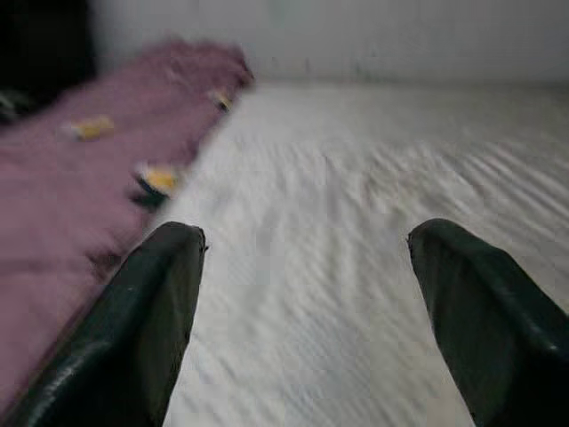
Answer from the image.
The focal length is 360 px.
Compute the depth of pixel (476, 277) in camera coordinates. (in centimeters) -> Around 7.0 cm.
Which lies at the greater depth: pixel (342, 358) or pixel (29, 251)? -> I think pixel (29, 251).
Tell me which of pixel (350, 390) and pixel (258, 163) sits nearer to the lens. -> pixel (350, 390)
Please compare pixel (417, 167) and pixel (340, 332) and say which is nearer to the camera. -> Pixel (340, 332) is nearer.
